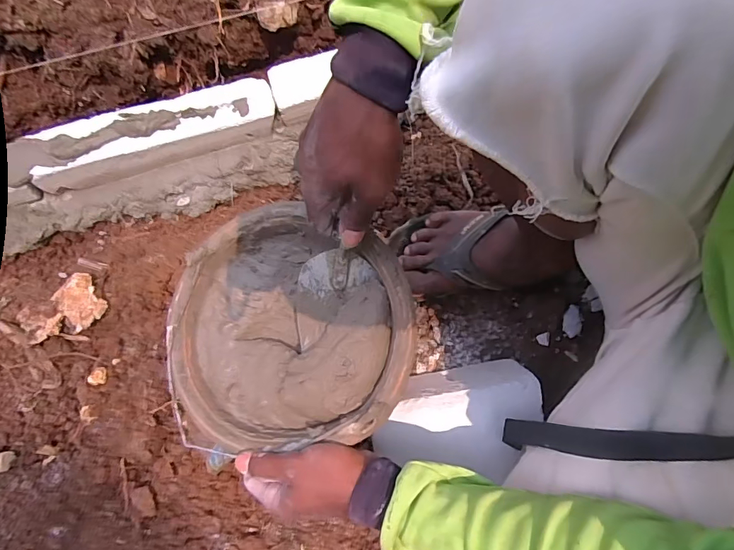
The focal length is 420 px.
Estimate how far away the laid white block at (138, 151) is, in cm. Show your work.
Edge pixels: (29, 171), (274, 102)
Physical span ~ 41.5 cm
Apparent span = sqrt((274 - 29)**2 + (171 - 102)**2) = 255 px
Distance = focal length * physical span / apparent span = 420 * 41.5 / 255 = 68.4 cm
